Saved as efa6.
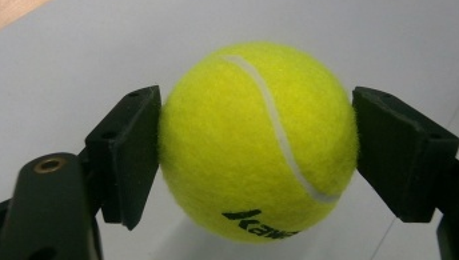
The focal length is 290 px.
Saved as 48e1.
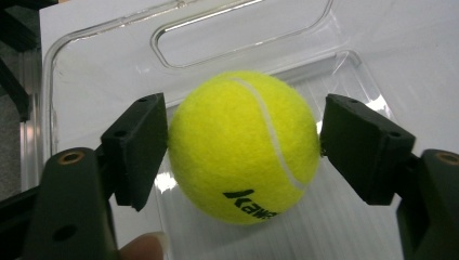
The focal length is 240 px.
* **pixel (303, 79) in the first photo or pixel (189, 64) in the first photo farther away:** Pixel (189, 64) in the first photo
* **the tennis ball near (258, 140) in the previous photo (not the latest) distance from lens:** 6.5 cm
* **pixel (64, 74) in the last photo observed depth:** 18.1 cm
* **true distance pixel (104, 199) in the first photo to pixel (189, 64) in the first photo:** 15.5 cm
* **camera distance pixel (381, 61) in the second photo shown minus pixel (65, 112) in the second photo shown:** -2.2 cm
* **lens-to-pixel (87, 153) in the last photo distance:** 7.3 cm
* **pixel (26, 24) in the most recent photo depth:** 111.9 cm
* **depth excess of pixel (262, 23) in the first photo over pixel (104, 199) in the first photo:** 16.2 cm
